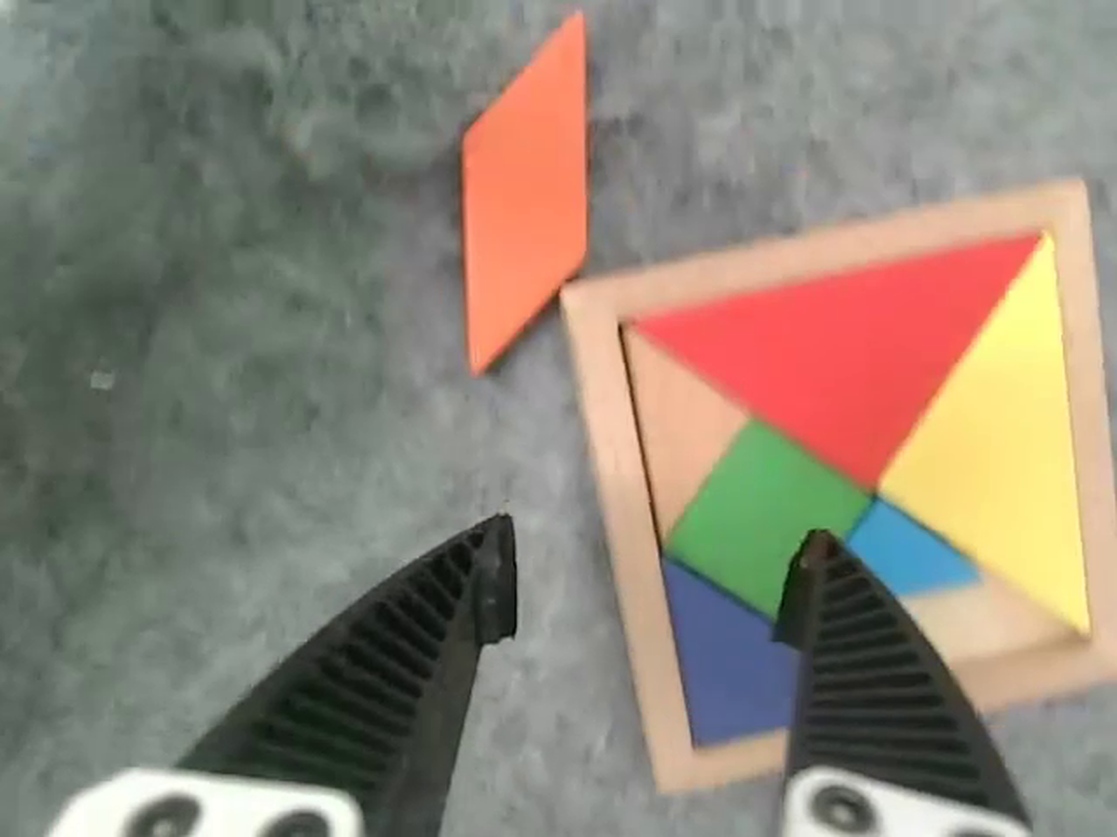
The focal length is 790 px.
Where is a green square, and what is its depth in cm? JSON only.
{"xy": [765, 492], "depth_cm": 18.7}
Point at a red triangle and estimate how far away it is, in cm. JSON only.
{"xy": [840, 358], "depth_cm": 18.3}
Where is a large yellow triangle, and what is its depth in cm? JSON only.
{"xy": [983, 471], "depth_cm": 19.1}
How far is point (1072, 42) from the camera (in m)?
0.194
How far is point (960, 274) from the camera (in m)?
0.184
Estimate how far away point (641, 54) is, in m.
0.187
